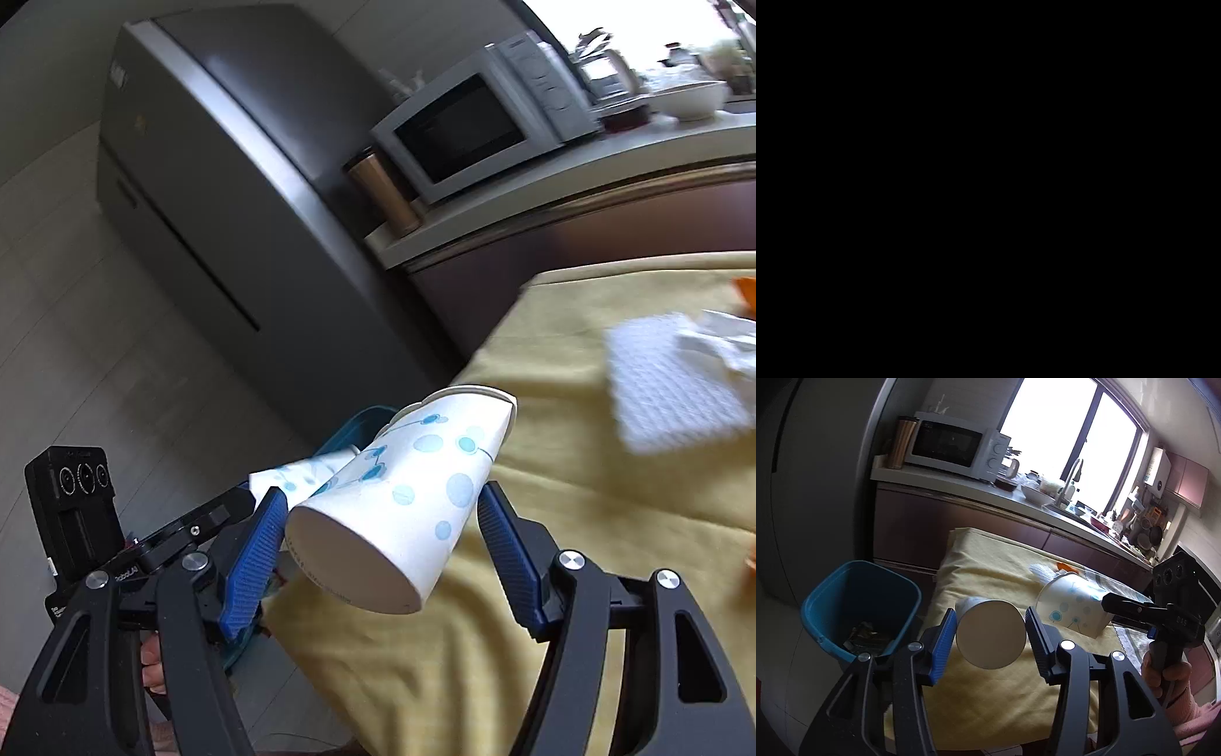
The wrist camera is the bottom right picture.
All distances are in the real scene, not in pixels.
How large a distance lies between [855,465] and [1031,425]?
1.200 m

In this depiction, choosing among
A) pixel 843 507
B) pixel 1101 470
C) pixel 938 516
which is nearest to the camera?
pixel 843 507

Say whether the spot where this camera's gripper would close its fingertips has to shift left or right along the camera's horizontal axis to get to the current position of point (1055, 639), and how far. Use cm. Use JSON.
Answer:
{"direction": "right", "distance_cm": 3.5}

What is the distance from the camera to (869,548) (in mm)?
628

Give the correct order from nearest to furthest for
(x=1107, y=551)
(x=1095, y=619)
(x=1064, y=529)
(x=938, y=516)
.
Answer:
1. (x=1095, y=619)
2. (x=938, y=516)
3. (x=1064, y=529)
4. (x=1107, y=551)

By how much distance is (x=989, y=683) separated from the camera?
165 mm

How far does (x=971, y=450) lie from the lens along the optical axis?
63.6 centimetres

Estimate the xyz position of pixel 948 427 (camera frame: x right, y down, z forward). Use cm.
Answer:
(-17.3, -57.6, 56.5)

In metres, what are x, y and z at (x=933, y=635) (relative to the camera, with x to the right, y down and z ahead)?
(-0.031, 0.038, 0.088)

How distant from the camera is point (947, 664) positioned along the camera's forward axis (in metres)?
0.167

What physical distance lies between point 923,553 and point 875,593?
37.5cm

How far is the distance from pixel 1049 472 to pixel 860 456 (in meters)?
1.308

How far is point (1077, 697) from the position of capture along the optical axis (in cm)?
4.5

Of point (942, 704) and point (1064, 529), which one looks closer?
point (942, 704)

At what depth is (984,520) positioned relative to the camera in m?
0.654

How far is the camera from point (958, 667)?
0.168 meters

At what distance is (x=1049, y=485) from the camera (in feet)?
3.584

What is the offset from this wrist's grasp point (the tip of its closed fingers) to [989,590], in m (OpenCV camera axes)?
(-0.002, 0.005, 0.166)

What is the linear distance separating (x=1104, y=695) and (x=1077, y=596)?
0.133 m

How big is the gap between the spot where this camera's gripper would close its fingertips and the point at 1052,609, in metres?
0.086

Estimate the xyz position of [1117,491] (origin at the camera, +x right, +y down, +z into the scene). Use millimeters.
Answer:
(1382, -812, 1447)

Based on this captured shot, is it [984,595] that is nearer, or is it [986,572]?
[984,595]

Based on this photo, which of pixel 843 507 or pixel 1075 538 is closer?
pixel 843 507

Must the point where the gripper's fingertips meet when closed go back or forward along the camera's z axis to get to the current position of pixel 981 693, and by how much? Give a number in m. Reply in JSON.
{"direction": "forward", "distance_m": 0.021}

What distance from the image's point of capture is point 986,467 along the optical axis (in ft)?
2.360

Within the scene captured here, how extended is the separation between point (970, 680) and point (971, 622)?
0.096 meters

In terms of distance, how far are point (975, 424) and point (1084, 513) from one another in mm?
1159
